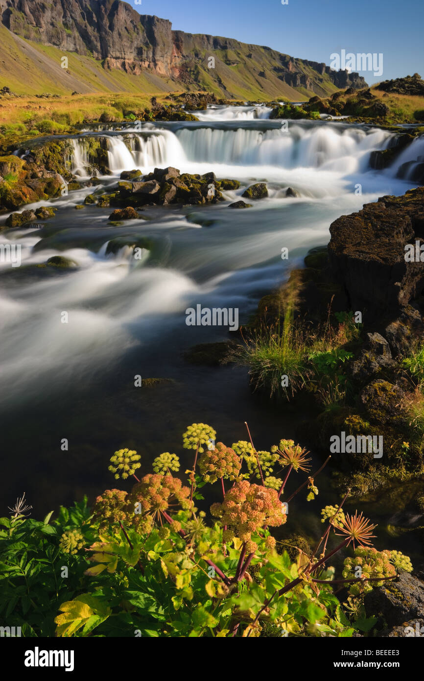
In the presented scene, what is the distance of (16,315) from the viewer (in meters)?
11.0

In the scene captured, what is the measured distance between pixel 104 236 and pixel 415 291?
12932 millimetres

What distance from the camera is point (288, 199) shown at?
22.9 metres

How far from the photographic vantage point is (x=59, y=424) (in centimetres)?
704

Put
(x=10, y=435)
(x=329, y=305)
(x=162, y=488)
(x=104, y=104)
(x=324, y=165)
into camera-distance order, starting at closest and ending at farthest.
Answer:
(x=162, y=488), (x=10, y=435), (x=329, y=305), (x=324, y=165), (x=104, y=104)

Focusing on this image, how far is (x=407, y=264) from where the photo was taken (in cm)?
748

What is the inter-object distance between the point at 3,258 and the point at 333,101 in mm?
50684

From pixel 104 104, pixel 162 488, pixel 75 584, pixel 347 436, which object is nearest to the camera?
pixel 162 488

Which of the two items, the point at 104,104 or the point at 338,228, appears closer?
the point at 338,228

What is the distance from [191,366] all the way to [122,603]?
6.35m

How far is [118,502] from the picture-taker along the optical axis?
86.4 inches

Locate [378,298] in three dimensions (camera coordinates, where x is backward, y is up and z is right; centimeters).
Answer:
(-798, 83, 330)

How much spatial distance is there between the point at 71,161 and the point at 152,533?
102ft

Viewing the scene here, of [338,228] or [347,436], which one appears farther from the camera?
[338,228]

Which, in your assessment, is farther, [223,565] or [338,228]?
[338,228]

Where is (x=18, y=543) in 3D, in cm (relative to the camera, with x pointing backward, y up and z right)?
(-256, -129, -123)

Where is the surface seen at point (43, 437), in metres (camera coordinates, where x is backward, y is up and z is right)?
(-6.74, -1.62, -2.82)

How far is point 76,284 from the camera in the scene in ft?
42.2

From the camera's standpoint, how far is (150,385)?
7.84m

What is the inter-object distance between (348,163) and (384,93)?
91.7 feet

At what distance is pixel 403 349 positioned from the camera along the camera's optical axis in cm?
684

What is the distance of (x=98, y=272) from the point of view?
45.2 ft
